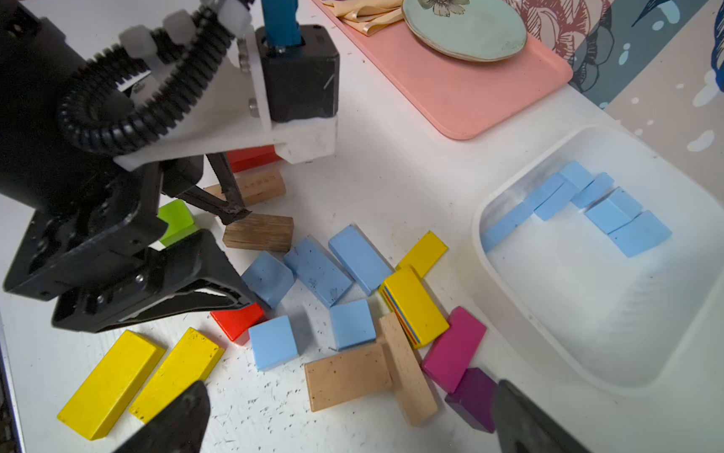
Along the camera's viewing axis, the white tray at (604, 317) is 281 mm out.
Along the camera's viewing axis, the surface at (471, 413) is 203 mm out.
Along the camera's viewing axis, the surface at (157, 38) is 94 mm out.
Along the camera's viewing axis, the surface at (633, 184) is 319 mm out.
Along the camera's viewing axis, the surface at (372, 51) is 425 mm out.
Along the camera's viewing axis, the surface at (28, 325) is 211 mm out.
